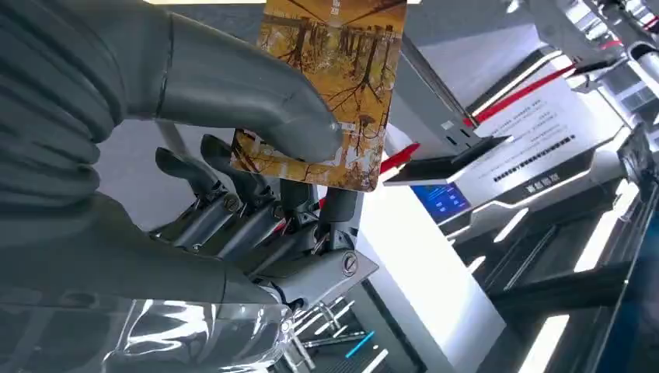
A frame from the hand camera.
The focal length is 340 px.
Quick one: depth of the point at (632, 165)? Approximately 155.2 in.
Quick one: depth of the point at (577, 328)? Approximately 103.2 in.
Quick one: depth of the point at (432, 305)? Approximately 130.4 in.
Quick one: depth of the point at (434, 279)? Approximately 136.0 in.
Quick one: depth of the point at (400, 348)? Approximately 144.6 in.
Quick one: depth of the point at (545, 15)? Approximately 109.7 in.
